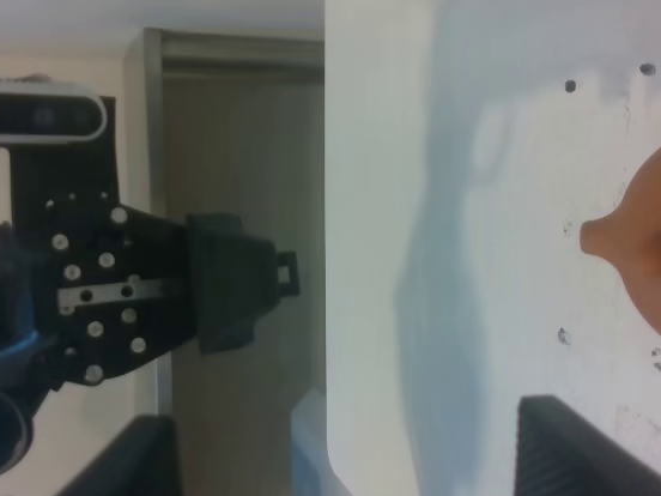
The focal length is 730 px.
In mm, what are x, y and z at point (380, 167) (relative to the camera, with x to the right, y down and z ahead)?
(38, -62, 557)

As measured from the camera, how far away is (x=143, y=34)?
0.97 metres

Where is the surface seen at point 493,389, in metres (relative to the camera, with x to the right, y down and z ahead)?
(0.093, 0.081, 0.417)

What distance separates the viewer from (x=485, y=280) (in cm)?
42.1

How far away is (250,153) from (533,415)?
100.7 centimetres

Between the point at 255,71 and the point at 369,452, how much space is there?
656mm

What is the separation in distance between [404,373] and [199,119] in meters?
0.65

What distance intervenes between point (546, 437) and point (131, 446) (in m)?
0.06

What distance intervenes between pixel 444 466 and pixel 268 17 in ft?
2.12

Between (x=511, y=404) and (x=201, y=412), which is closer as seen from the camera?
(x=511, y=404)

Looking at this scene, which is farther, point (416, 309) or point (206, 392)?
point (206, 392)

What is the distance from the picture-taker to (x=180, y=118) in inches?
41.30

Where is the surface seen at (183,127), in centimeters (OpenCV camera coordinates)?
(-21.2, -17.4, 105.2)

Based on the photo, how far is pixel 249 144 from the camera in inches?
42.84

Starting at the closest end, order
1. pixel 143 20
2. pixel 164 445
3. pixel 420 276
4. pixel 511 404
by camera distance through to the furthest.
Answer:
pixel 164 445 < pixel 511 404 < pixel 420 276 < pixel 143 20

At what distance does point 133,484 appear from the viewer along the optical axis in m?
0.09

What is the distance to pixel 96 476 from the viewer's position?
93 mm

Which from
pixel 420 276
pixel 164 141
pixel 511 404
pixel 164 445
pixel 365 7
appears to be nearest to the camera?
pixel 164 445

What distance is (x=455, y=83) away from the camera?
1.477 ft

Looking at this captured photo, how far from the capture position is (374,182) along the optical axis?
0.57 metres

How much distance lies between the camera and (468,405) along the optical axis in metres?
0.44

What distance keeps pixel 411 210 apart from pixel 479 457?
171 millimetres

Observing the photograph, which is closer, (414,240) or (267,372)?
(414,240)
